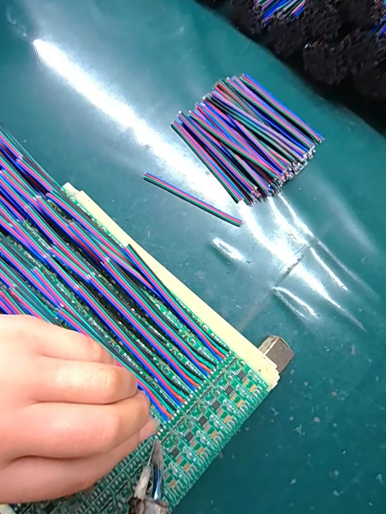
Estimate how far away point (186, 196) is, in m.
0.257
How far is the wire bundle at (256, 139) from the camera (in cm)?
26.2
